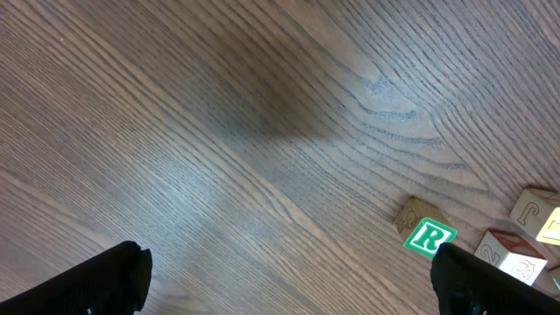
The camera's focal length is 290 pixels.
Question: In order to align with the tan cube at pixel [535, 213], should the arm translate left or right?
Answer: Right

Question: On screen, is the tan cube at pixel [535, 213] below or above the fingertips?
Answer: Above

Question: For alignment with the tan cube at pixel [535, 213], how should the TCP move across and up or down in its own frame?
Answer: 19.2 cm right and 5.7 cm down

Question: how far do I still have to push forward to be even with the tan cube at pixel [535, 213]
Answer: 10.1 cm

